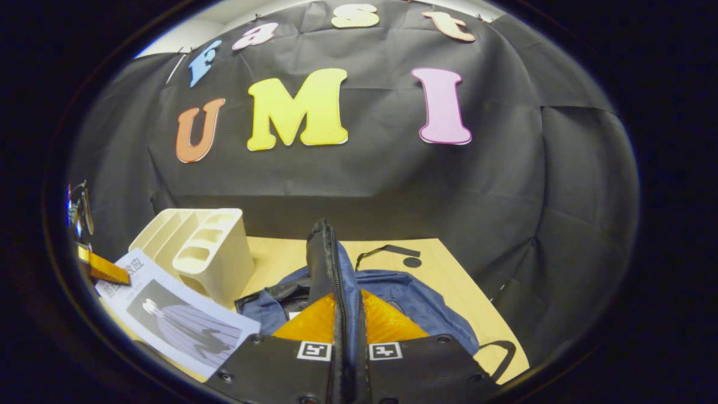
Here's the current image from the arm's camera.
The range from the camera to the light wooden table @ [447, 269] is 19.5 in.
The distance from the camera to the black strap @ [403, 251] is 23.4 in.
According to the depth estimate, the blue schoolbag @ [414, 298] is 13.7 in from the camera.
